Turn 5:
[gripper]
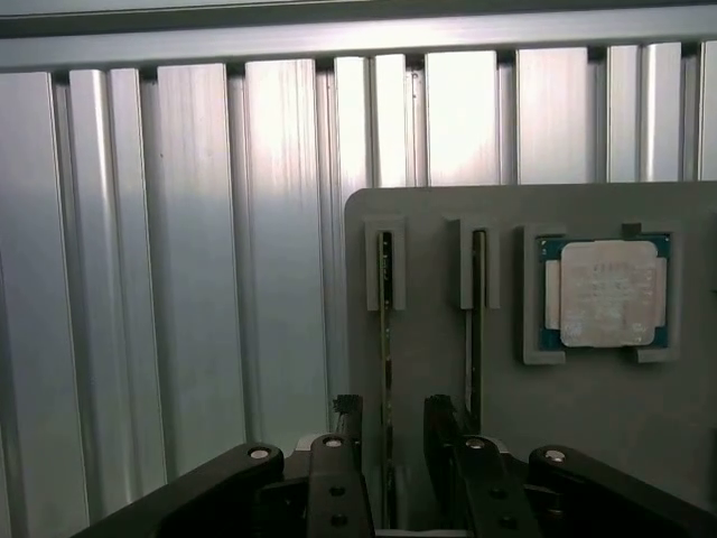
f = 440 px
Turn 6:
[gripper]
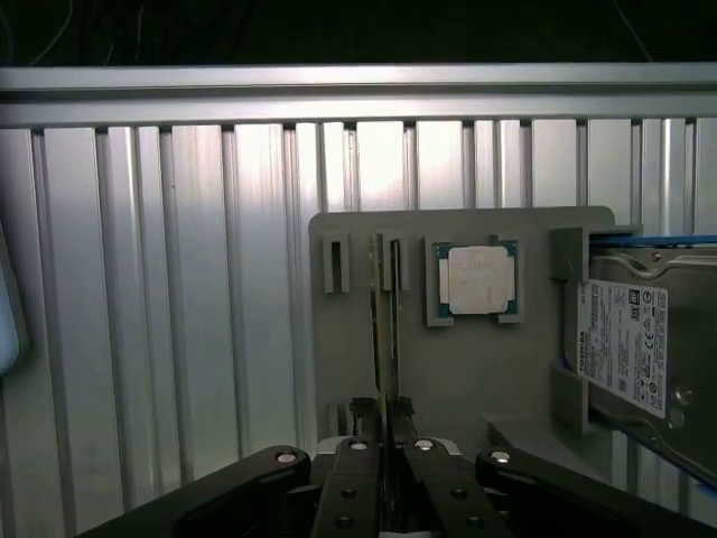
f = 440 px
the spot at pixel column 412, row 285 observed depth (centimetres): 28.6
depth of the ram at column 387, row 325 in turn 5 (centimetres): 18.0
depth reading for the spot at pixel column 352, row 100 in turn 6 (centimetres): 28.8
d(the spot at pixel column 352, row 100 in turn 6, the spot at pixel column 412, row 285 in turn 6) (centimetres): 12.7
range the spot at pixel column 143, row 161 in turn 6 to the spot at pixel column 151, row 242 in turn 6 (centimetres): 5.2
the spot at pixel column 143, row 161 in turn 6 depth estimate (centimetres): 28.2
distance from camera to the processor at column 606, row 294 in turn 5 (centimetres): 17.6
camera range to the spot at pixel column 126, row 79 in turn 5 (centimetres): 19.9
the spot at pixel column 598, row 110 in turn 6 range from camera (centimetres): 29.9
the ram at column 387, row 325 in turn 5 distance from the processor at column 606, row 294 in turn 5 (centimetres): 8.9
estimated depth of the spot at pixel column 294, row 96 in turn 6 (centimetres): 28.6
